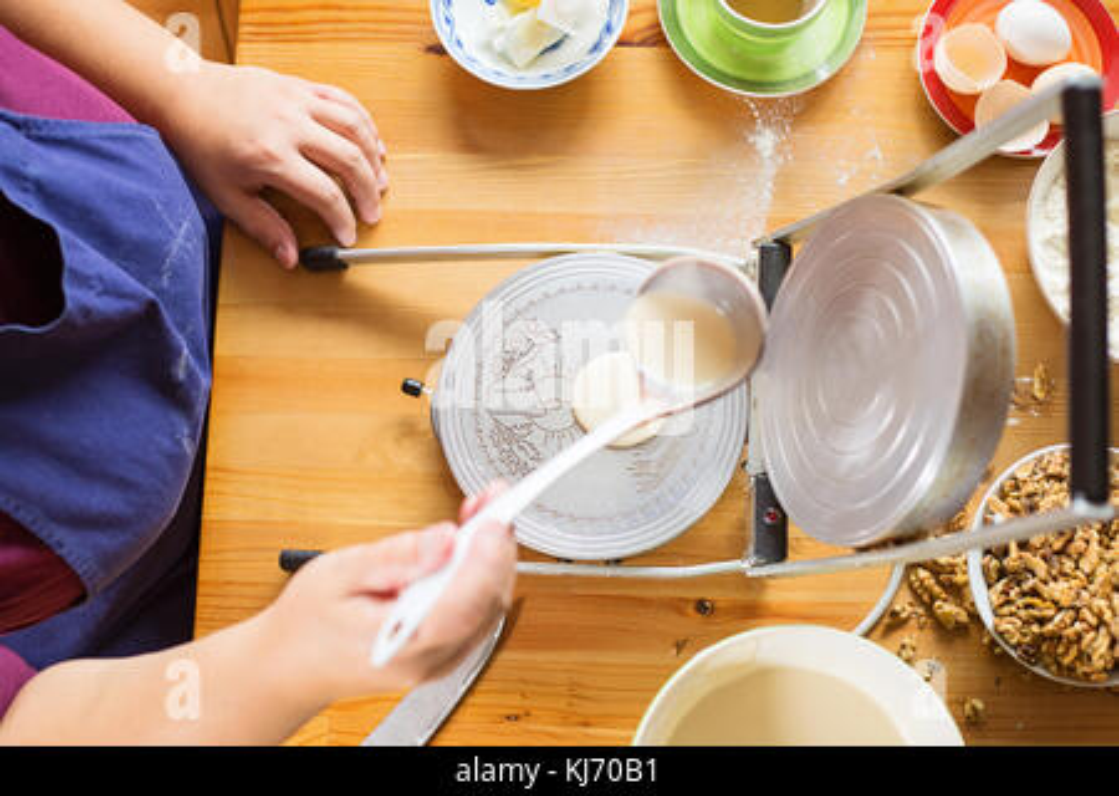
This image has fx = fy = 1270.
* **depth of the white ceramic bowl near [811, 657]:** 70.1 cm
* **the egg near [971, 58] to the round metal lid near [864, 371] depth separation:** 17.5 cm
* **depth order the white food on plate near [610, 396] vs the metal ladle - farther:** the white food on plate
